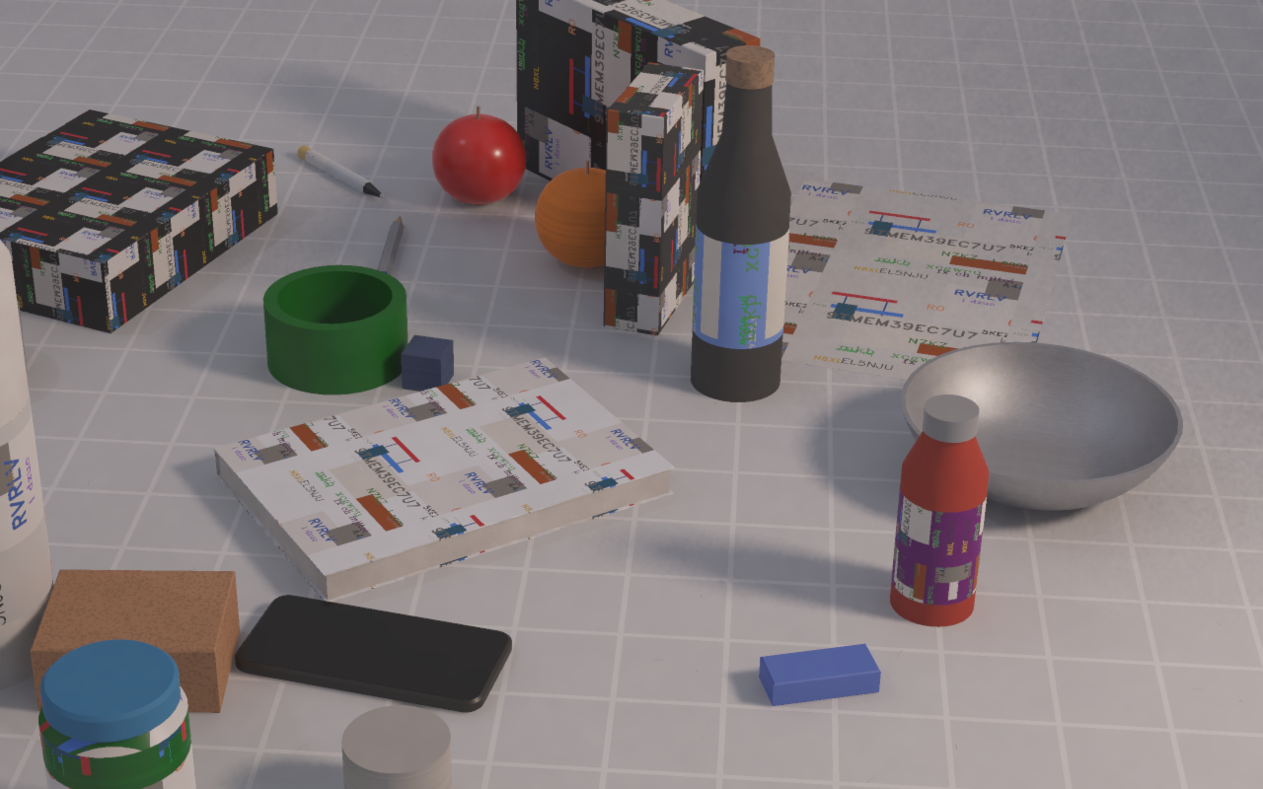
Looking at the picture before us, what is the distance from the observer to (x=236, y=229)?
1688 mm

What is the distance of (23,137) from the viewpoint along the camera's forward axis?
185.6 cm

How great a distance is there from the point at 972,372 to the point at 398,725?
20.08 inches

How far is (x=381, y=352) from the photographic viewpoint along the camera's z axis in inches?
59.16

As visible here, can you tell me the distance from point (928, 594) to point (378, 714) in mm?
325

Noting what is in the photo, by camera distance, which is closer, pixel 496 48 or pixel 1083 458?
pixel 1083 458

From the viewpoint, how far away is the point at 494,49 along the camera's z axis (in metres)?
2.042

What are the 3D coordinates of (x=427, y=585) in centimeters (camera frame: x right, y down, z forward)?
(-11.7, 11.0, 131.6)

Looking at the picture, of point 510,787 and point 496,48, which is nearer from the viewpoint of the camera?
point 510,787

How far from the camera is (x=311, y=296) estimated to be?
1556 millimetres

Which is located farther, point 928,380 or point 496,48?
point 496,48

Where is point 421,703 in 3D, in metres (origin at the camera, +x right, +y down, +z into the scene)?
(-0.111, 0.164, 1.216)

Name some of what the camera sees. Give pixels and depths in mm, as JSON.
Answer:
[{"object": "box", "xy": [124, 213], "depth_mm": 1609}, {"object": "bottle", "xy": [741, 243], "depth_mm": 1447}]

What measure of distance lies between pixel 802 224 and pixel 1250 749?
25.80 inches

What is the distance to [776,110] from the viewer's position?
1.933m

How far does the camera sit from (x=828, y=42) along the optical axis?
6.798 ft

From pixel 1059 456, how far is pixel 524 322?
0.386 meters

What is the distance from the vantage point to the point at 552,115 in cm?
177.0
